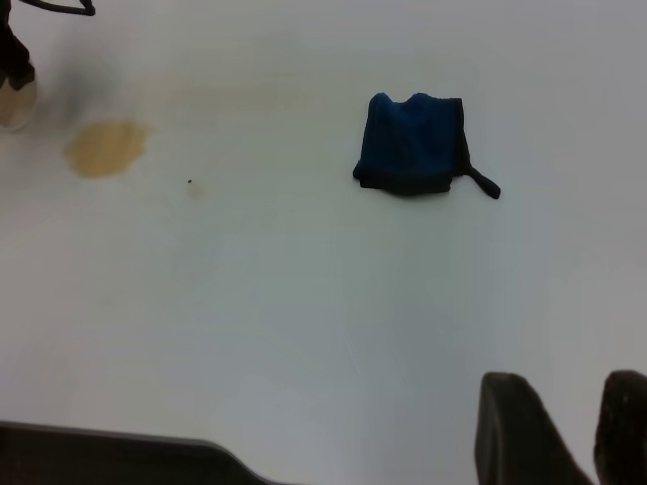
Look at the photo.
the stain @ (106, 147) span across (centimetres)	8.0
